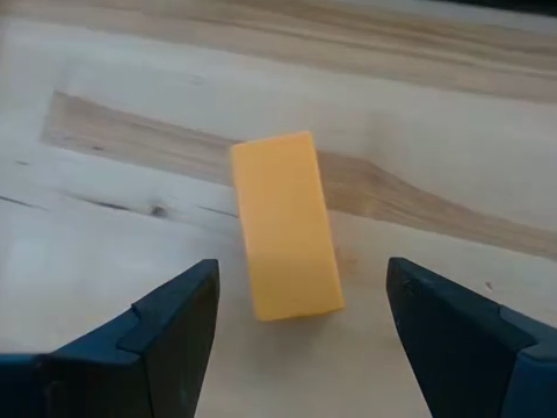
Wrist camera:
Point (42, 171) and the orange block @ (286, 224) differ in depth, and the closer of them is the orange block @ (286, 224).
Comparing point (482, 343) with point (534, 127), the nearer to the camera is point (482, 343).
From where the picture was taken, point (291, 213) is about 126 mm away.
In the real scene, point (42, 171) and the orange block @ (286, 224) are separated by 121 mm, point to point.
